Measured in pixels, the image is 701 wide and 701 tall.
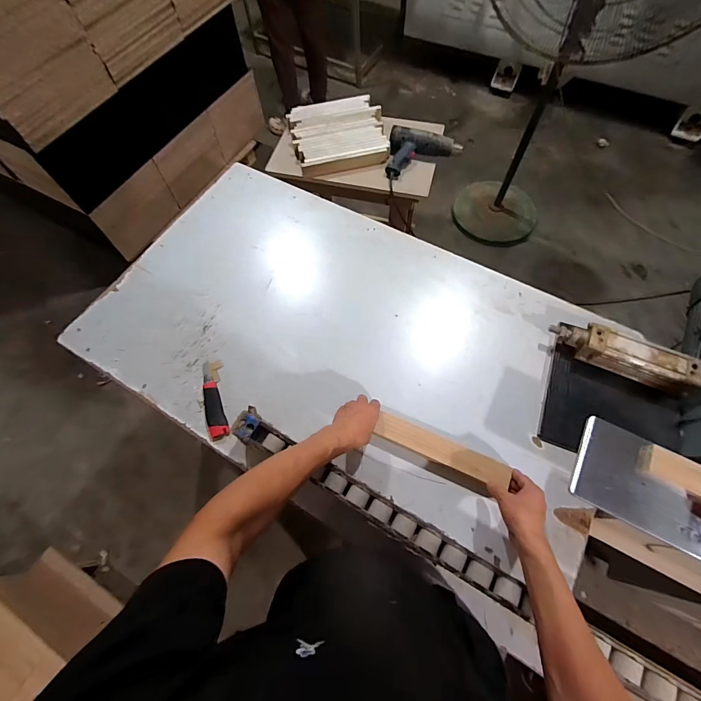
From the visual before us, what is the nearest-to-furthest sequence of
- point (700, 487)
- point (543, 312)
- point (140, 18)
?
1. point (700, 487)
2. point (543, 312)
3. point (140, 18)

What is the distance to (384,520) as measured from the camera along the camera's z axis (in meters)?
0.548

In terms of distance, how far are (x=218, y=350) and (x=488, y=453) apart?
62.9 cm

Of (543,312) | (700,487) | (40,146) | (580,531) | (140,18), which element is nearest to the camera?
(700,487)

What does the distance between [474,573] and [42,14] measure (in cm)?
181.0

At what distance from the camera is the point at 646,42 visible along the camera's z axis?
74.14 inches

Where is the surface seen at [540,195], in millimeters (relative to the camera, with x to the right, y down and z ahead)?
(1183, -965, 2183)

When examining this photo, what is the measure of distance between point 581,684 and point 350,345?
617mm

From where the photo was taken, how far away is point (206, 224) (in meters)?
0.963

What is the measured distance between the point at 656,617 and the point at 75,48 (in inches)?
110.38

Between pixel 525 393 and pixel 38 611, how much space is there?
1.577 metres

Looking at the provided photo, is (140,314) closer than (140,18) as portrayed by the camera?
Yes

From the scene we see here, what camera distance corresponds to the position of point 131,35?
1324mm

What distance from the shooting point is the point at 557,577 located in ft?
1.505

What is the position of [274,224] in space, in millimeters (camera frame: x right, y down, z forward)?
(-213, -352, 977)

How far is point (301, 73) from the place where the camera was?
2.267 meters

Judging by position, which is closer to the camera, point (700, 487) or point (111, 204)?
point (700, 487)

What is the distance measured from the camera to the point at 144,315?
2.832 ft

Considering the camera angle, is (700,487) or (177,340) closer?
(700,487)

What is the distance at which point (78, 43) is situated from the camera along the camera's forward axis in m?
1.163

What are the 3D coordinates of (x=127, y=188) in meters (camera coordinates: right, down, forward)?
(-1.008, -0.735, 1.588)

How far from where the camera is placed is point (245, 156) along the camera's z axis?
218.8cm

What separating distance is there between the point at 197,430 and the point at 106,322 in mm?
387
